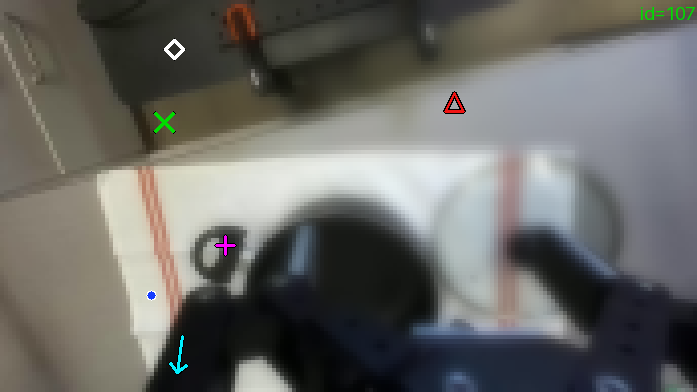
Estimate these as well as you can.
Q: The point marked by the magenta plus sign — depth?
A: about 49.5 cm
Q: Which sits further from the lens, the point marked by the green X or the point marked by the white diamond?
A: the point marked by the green X
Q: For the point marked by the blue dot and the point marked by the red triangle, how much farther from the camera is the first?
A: about 14.7 cm
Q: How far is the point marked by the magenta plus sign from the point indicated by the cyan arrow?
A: about 43.1 cm
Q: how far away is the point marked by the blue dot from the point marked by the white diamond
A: about 39.6 cm
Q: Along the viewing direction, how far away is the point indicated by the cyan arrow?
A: about 8.2 cm
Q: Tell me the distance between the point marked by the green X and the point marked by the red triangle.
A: about 137.4 cm
